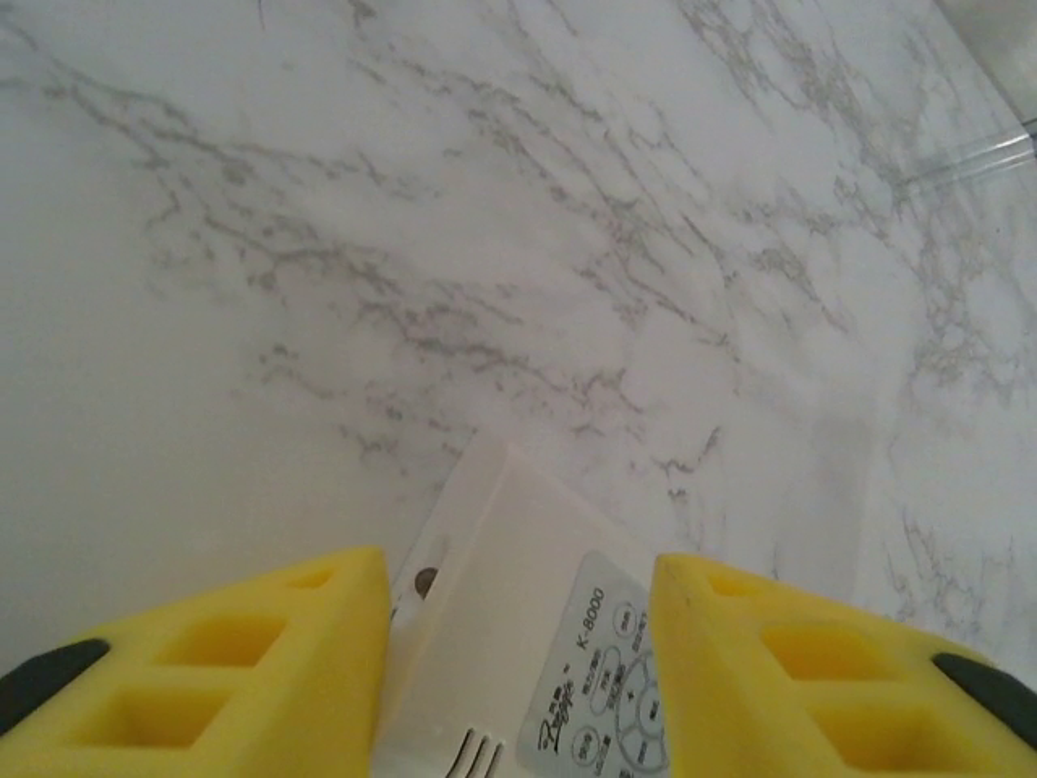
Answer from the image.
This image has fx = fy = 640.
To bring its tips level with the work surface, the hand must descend 2.2 centimetres.
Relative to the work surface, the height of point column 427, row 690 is 1.6 centimetres.
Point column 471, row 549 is 1.7 centimetres above the work surface.
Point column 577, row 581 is 1.8 centimetres above the work surface.
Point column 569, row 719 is 1.8 centimetres above the work surface.
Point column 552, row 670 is 1.8 centimetres above the work surface.
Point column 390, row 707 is 1.5 centimetres above the work surface.
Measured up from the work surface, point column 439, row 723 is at 1.7 centimetres.
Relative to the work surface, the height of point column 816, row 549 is 0.0 centimetres.
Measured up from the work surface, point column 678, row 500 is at 0.0 centimetres.
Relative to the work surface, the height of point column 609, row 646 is 1.9 centimetres.
